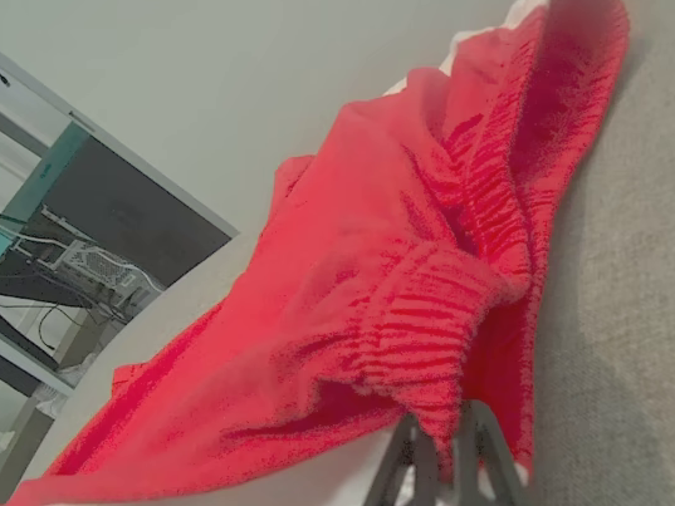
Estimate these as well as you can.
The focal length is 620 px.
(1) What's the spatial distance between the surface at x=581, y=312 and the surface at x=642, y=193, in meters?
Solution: 0.039
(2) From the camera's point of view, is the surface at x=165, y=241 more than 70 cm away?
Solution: Yes.
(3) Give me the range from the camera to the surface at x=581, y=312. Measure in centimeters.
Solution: 15.4
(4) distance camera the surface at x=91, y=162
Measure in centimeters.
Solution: 157.8
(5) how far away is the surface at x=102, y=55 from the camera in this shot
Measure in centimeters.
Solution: 83.2
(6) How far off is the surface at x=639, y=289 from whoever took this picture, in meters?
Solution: 0.144
